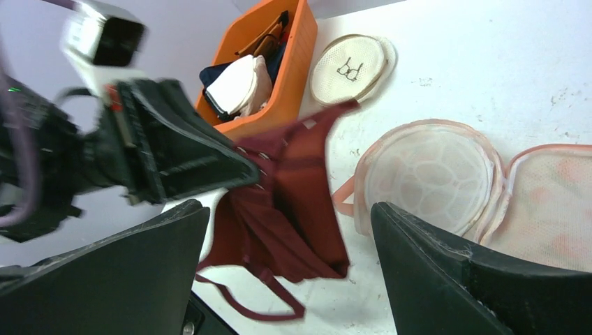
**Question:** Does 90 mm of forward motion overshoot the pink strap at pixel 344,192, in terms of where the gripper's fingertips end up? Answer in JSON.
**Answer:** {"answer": false}

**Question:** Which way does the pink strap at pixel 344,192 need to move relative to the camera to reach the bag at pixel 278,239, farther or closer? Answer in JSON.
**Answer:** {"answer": "closer"}

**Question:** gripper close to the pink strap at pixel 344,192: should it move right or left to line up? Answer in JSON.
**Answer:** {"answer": "right"}

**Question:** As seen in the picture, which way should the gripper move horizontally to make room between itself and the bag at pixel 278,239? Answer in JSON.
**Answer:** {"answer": "right"}

